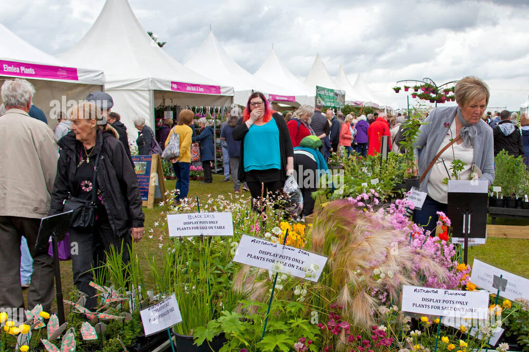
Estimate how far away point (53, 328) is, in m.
2.201
